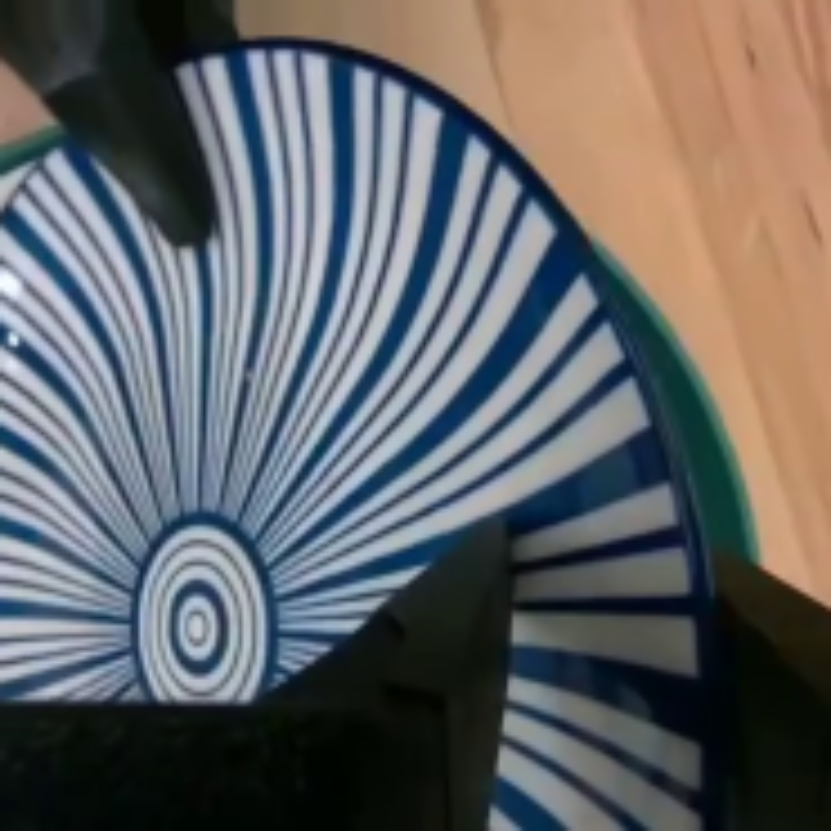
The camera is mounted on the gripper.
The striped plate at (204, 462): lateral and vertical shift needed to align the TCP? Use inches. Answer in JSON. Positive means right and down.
{"right_in": -2.5, "down_in": 0.0}

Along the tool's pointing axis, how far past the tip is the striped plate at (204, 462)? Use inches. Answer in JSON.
{"result_in": 1.3}

